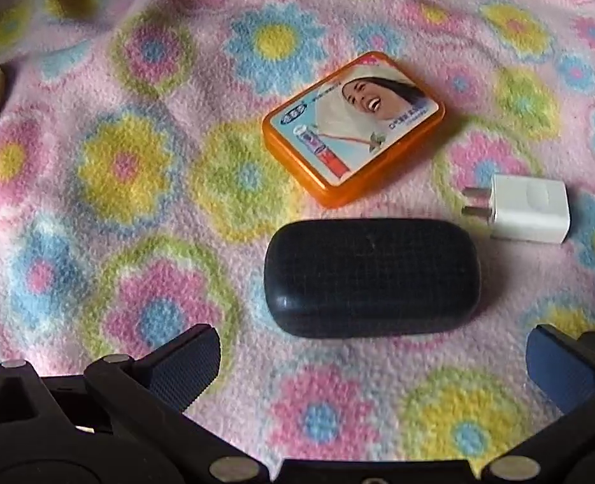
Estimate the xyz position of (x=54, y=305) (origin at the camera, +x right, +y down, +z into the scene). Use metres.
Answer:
(-0.108, 0.028, 0.189)

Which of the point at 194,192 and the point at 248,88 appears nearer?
the point at 194,192

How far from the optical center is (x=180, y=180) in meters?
0.230

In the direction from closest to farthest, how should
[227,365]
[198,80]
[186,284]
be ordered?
1. [227,365]
2. [186,284]
3. [198,80]

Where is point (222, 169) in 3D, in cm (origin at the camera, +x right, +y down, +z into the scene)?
(-3.9, -3.6, 23.5)

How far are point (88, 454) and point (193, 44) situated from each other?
0.244 metres

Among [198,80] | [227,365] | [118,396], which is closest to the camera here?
[118,396]

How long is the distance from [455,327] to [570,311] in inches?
2.46

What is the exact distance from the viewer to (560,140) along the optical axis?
0.253m

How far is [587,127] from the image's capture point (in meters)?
0.253

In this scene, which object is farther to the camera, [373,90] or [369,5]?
[369,5]

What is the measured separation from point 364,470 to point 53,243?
19.2cm

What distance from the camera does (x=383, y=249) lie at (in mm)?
181

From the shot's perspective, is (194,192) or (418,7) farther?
(418,7)

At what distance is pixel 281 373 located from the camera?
0.181m

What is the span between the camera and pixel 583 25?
0.285m

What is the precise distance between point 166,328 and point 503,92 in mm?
236

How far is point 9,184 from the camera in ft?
0.706

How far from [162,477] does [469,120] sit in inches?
9.92

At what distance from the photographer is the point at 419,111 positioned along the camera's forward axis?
0.751ft

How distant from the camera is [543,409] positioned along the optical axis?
15.8cm

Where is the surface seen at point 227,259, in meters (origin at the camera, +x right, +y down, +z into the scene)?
(-0.032, 0.008, 0.214)

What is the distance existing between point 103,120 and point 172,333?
0.123m
